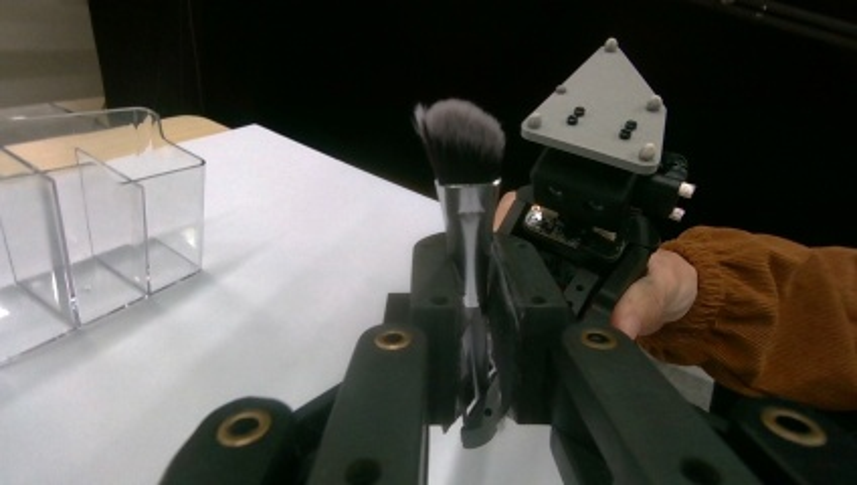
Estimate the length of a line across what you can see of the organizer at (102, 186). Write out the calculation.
Actual span ≈ 12.1 cm
Edge pixels: (102, 112), (102, 316)
Apparent span = 316 − 112 = 204 px
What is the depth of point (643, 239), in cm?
20.3
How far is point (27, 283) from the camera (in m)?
0.21
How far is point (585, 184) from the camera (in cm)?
17.7
